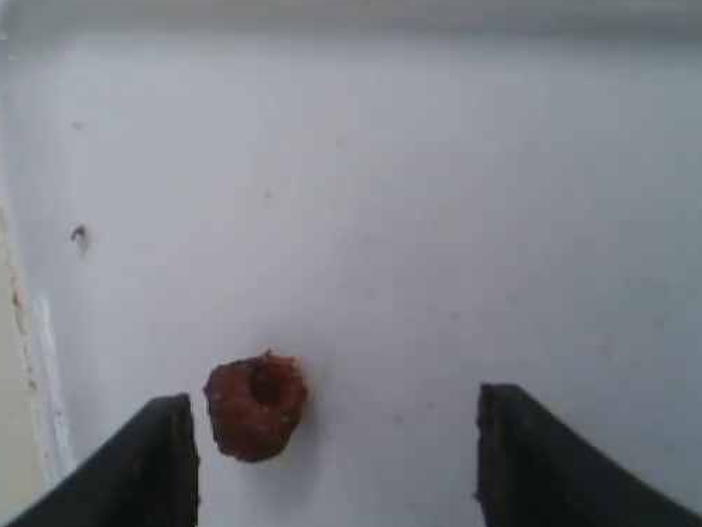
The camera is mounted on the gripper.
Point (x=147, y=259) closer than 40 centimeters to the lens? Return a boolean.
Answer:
true
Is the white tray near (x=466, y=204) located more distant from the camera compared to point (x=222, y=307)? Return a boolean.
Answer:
false
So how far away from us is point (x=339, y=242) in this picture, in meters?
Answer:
0.155 meters
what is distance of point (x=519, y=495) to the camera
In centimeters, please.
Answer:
9.9 centimeters
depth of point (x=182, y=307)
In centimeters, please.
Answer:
17.5 centimeters
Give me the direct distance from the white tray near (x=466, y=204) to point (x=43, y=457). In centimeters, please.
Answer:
15.1 centimeters
